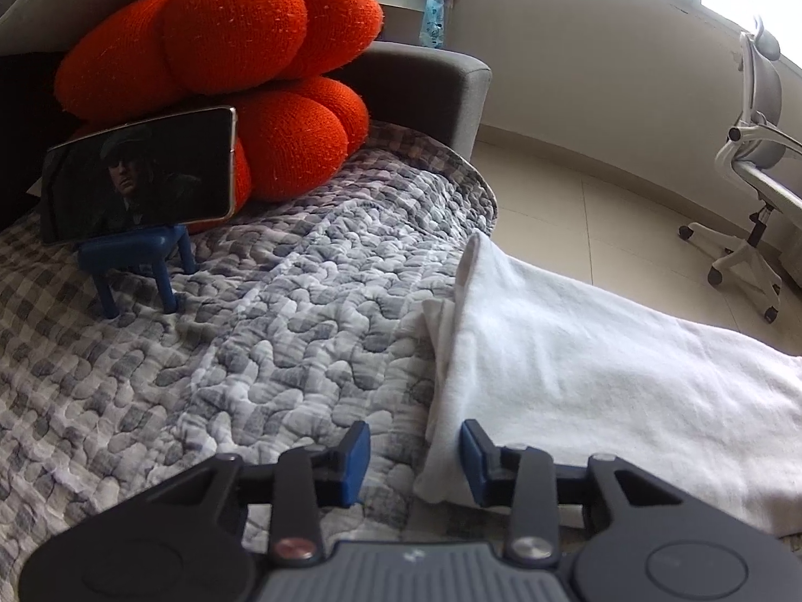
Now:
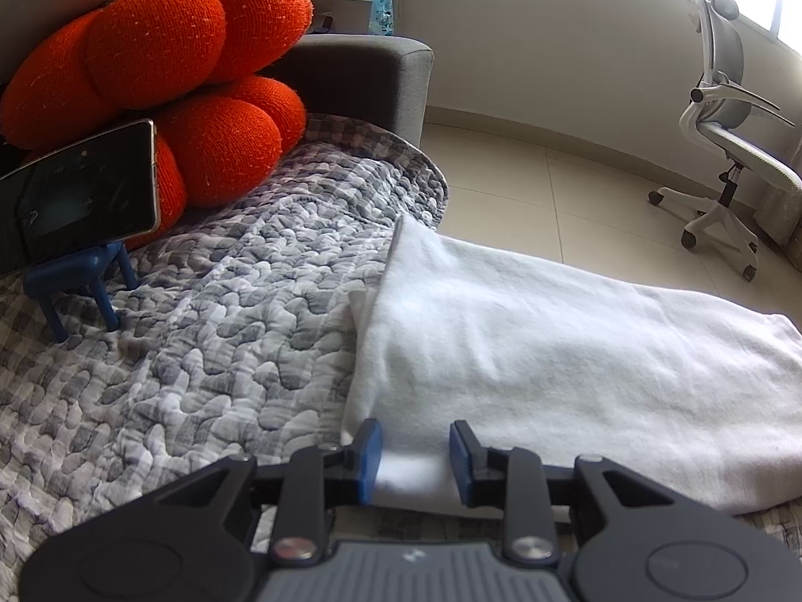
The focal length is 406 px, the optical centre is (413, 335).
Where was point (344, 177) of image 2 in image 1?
[405, 187]
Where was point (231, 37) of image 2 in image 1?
[310, 36]
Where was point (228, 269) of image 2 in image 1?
[295, 265]
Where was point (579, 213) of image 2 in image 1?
[611, 242]
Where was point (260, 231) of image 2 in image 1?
[326, 231]
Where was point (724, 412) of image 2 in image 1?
[750, 443]
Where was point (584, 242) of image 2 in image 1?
[614, 271]
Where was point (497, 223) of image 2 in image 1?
[531, 245]
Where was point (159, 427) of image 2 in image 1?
[225, 414]
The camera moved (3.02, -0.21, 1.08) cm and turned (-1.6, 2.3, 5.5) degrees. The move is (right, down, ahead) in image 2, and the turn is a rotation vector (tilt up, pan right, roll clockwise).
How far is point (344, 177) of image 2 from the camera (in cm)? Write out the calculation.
Match in image 1: (405, 187)
Lens distortion: too large to triangulate
Depth ≈ 39.1 cm
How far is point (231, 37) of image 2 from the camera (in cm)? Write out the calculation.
Match in image 1: (310, 36)
Lens distortion: too large to triangulate
Depth ≈ 24.9 cm
